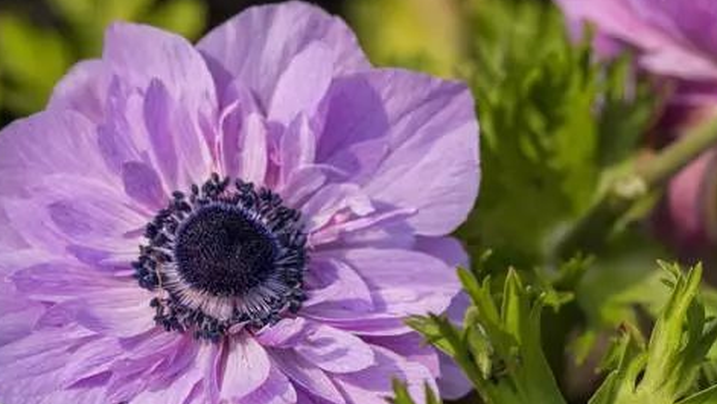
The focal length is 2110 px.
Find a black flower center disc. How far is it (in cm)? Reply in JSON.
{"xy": [223, 259], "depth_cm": 27.6}
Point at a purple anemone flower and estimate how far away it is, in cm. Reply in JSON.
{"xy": [218, 259], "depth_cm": 27.6}
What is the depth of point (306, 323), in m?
0.27
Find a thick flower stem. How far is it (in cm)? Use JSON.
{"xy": [661, 171], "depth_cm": 32.1}
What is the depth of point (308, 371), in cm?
26.9
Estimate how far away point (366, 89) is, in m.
0.28
